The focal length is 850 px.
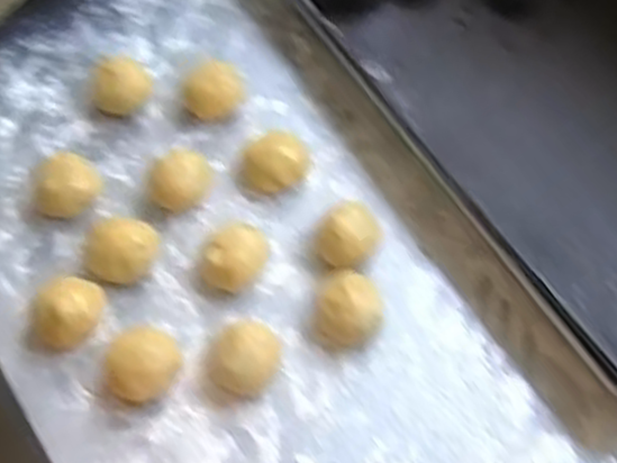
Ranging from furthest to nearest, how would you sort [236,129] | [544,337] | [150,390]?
1. [236,129]
2. [544,337]
3. [150,390]

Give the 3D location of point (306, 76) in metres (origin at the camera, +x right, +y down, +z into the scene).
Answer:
(-0.002, -0.148, 0.811)

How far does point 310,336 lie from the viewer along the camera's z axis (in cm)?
71.2

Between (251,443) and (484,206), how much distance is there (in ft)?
0.942

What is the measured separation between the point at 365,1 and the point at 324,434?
41.3 cm

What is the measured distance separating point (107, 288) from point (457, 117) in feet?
1.140

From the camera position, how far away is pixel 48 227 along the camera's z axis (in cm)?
74.2

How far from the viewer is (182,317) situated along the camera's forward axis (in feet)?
2.343

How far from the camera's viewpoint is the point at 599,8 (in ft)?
2.652

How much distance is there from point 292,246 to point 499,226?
18.2 centimetres

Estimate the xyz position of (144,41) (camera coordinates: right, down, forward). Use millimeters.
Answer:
(-161, -187, 829)

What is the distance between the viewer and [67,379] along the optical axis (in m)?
0.683

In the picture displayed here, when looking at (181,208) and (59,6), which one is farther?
(59,6)

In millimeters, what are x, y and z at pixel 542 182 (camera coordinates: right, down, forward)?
(205, -43, 746)

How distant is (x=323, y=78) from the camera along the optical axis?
2.657ft

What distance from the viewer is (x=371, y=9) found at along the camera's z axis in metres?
0.819

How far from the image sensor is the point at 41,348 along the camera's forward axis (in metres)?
0.689

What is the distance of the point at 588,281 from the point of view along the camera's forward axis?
701 millimetres

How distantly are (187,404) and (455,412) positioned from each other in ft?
0.706

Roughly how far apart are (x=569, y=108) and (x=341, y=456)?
37.3 centimetres

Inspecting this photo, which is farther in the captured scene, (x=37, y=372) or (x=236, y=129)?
(x=236, y=129)

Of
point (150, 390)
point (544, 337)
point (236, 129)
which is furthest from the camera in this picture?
point (236, 129)
